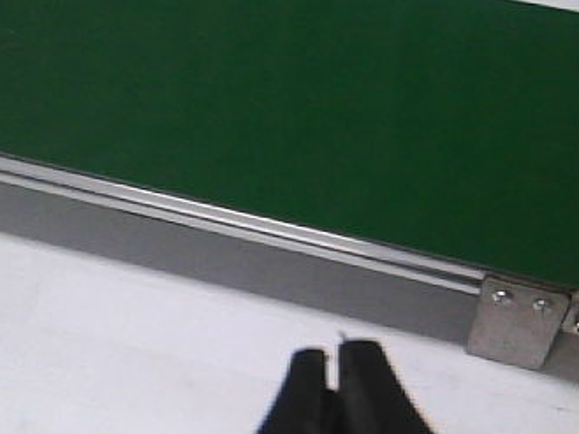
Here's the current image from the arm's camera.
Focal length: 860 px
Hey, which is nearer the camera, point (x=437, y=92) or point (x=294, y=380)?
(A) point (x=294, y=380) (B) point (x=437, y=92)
A
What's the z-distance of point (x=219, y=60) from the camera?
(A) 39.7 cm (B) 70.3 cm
A
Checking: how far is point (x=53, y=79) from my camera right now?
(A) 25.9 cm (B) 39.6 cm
B
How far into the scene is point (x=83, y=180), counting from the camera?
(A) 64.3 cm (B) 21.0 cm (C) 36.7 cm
C
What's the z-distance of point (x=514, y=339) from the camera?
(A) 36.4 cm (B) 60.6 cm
A
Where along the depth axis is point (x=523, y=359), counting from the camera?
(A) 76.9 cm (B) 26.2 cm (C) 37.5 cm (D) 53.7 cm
C
